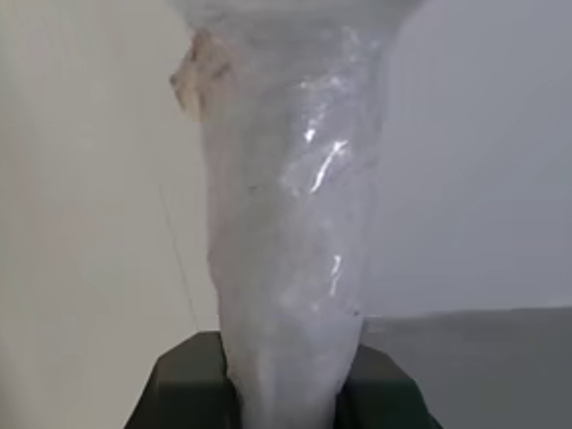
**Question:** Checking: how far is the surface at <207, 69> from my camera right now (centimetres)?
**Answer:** 7.2 cm

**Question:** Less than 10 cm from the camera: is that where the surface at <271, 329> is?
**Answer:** Yep

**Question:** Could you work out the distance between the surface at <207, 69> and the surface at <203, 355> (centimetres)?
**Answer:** 2.8 cm

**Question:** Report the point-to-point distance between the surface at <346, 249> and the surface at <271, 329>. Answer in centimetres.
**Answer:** 1.0 cm

